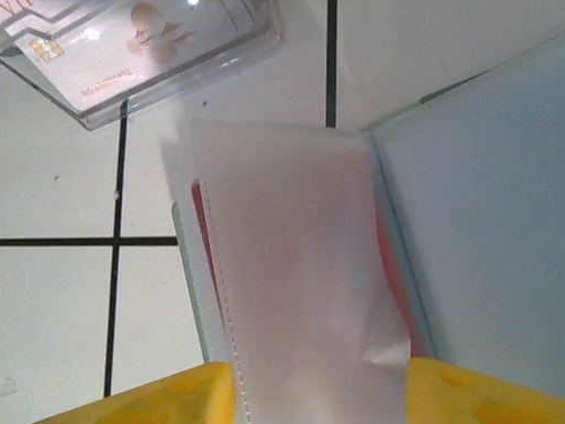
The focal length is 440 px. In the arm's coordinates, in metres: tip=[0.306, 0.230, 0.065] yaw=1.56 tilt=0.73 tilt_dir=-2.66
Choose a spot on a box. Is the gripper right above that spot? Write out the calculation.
Box: at (107, 31)
Going straight down, the gripper lands at: (372, 357)
Error right in the picture ≈ -0.093 m
Error up in the picture ≈ 0.120 m
Picture right, in the arm's axes = (cos(yaw), sin(yaw)) = (cos(1.56), sin(1.56)) = (0.011, 1.000)
Picture up, in the arm's axes = (-sin(yaw), cos(yaw)) = (-1.000, 0.011)
Move = error right × picture right + error up × picture up = -0.093 × (0.011, 1.000) + 0.120 × (-1.000, 0.011) = (-0.121, -0.092) m
Target = tip + move = (0.306, 0.230) + (-0.121, -0.092) = (0.185, 0.138) m
Distance to move = √((-0.121)² + (-0.092)²) = 0.152 m
Lined up (within 0.02 m)? 0.152 ≥ 0.02, so no
